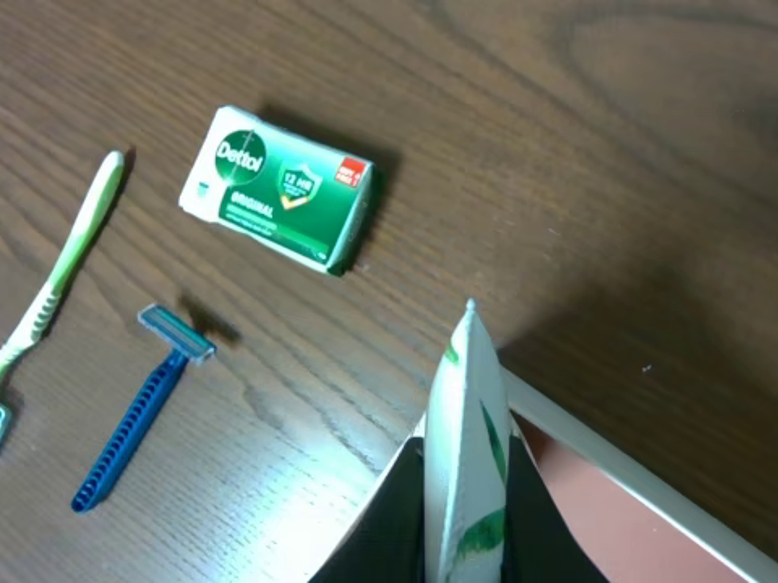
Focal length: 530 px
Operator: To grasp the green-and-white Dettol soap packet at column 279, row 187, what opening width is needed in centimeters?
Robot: Maybe 5.2 cm.
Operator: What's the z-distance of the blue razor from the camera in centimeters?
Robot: Somewhere near 25.9 cm.
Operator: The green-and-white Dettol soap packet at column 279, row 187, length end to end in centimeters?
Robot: Estimated 8.8 cm.
